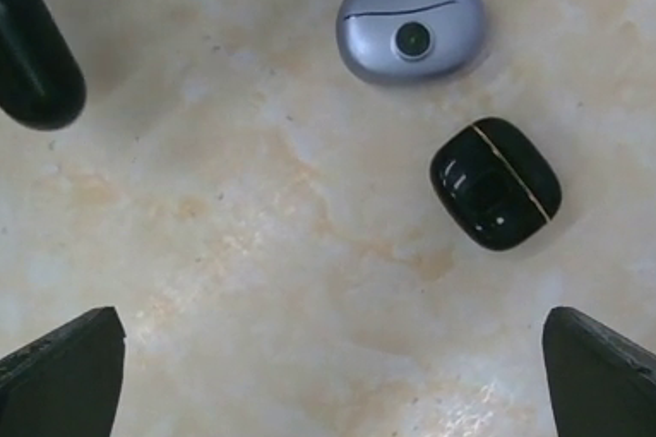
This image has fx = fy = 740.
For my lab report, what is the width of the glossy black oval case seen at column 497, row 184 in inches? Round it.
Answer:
2 inches
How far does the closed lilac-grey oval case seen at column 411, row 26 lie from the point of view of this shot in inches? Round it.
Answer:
Around 12 inches.
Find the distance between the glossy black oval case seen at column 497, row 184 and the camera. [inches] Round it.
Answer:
About 12 inches from the camera.
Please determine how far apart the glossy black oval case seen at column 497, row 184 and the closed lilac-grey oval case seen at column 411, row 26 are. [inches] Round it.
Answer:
Best guess: 3 inches.
